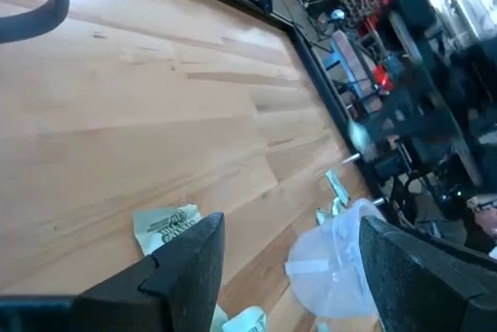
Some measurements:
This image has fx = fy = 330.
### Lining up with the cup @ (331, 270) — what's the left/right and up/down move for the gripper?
4.5 centimetres to the right and 11.8 centimetres down

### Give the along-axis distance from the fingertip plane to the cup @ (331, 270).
14.3 centimetres

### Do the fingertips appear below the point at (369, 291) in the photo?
no

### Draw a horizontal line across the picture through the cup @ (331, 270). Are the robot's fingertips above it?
yes

